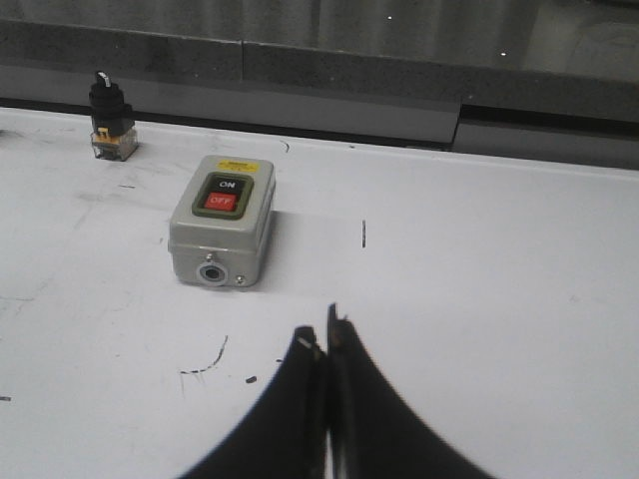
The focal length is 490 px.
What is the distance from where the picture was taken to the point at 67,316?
11.90 inches

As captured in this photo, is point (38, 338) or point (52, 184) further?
point (52, 184)

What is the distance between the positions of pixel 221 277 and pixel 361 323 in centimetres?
9.6

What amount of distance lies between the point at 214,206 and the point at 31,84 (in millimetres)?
339

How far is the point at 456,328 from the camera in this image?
0.318 m

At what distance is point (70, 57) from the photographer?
0.493m

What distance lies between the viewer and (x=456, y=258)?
0.378m

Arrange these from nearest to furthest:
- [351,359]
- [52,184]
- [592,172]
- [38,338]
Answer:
[351,359] < [38,338] < [52,184] < [592,172]

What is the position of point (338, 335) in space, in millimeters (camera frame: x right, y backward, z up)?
(5, -103, -23)

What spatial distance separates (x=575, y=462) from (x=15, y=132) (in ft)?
1.741

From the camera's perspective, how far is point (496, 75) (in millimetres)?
464

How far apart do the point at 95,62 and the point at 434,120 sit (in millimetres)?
347

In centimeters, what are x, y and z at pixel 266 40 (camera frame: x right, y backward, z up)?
(-4.9, -47.6, 18.1)

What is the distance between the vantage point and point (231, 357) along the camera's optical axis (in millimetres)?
287

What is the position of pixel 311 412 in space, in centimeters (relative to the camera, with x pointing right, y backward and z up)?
(-0.1, -7.6, -2.9)

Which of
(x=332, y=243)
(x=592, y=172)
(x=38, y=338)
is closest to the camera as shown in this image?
(x=38, y=338)

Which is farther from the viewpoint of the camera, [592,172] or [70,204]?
[592,172]

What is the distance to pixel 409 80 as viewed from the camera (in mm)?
473

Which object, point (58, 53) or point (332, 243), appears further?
point (58, 53)

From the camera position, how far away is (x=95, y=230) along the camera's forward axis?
0.374 metres

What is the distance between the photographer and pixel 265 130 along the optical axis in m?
0.533

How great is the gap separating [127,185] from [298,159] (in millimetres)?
160

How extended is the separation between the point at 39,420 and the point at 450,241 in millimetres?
299
